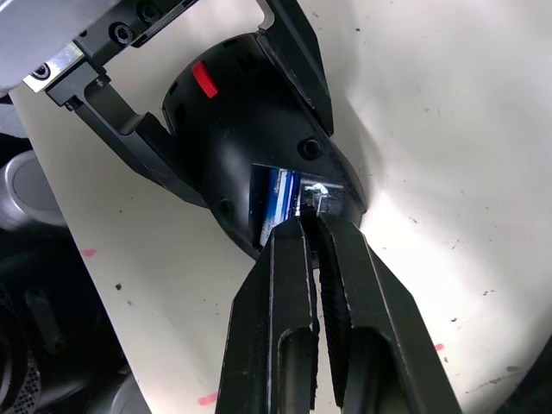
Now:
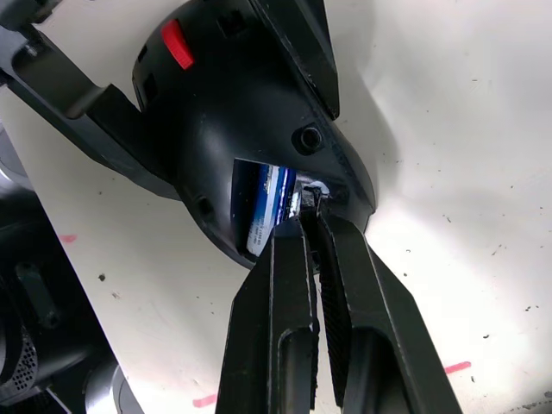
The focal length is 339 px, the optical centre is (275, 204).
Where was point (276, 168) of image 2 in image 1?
[284, 174]
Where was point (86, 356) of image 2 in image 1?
[85, 385]
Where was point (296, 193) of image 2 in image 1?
[300, 194]
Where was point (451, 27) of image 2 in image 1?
[416, 66]
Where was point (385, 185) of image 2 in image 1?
[373, 190]
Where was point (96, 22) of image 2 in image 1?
[130, 66]
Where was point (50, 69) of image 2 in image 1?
[107, 96]
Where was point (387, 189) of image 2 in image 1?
[374, 194]
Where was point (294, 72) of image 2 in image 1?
[297, 98]
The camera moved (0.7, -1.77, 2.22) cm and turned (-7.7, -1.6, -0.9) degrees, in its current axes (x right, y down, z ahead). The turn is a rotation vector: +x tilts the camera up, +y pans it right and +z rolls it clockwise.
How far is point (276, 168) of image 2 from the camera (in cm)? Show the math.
Match in image 1: (284, 174)
Lens distortion: small
With the camera's turn undone = (284, 174) rotated by (7.7, 1.6, 0.9) degrees = (295, 127)
Parallax in y = 127 - 168 = -41 px
Pixels from centre = 127 - 204 = -77 px
Depth = (focal length * move down - pixels from centre * move ahead) / parallax = (339 * (-1.77) - (-77) * 2.22) / (-41) = (-600.03 - (-170.94)) / (-41) = -429.09 / (-41) = 10.5 cm
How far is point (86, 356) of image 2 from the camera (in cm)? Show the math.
Match in image 1: (85, 385)
Lens distortion: small
With the camera's turn undone = (85, 385) rotated by (7.7, 1.6, 0.9) degrees = (105, 325)
Parallax in y = 325 - 356 = -31 px
Pixels from centre = 325 - 204 = 121 px
Depth = (focal length * move down - pixels from centre * move ahead) / parallax = (339 * (-1.77) - 121 * 2.22) / (-31) = (-600.03 - 268.62) / (-31) = -868.65 / (-31) = 28.0 cm
